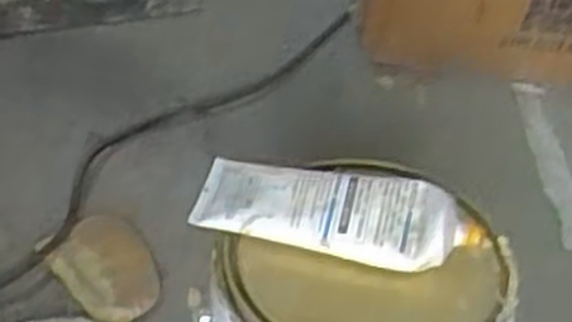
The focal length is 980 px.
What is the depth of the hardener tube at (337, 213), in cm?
50.8
